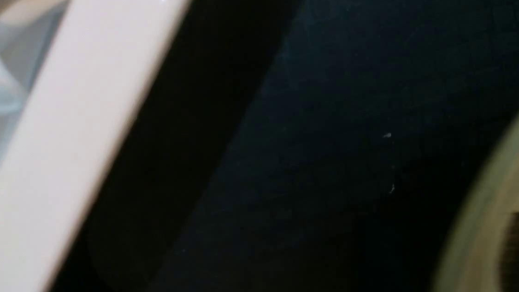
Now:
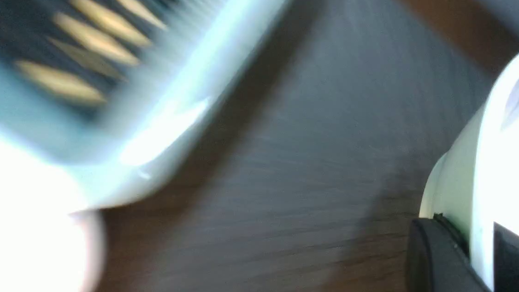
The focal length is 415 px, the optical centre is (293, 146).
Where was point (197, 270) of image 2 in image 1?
out of view
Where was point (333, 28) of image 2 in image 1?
out of view
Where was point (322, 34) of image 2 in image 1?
out of view
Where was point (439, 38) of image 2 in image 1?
out of view
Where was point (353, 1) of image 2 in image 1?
out of view
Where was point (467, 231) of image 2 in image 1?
on the gripper
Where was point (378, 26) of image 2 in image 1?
out of view
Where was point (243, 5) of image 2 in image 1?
out of view
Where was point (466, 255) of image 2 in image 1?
on the gripper
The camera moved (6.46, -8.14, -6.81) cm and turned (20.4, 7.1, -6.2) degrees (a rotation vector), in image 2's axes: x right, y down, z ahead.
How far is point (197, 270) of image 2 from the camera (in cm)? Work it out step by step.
Match in image 1: out of view, so can't triangulate
Depth by eye ≈ 23.2 cm
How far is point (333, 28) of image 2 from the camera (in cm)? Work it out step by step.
Match in image 1: out of view, so can't triangulate
Depth by eye ≈ 26.5 cm
